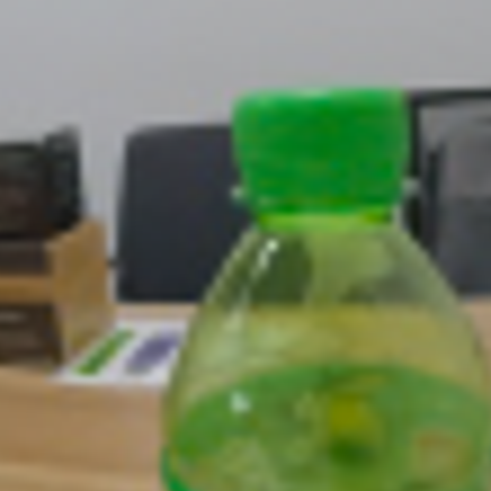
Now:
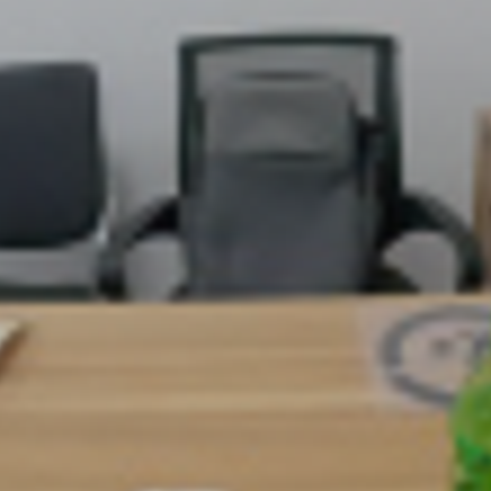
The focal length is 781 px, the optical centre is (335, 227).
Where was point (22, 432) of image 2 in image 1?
hidden
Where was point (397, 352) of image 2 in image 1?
out of view
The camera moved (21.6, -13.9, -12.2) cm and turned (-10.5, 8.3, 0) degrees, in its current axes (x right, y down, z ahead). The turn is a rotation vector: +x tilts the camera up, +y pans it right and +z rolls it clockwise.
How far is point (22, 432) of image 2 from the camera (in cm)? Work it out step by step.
Match in image 1: hidden, so can't triangulate
Depth by eye ≈ 58.2 cm
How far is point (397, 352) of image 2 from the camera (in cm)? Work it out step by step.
Match in image 1: out of view, so can't triangulate
Depth by eye ≈ 70.5 cm
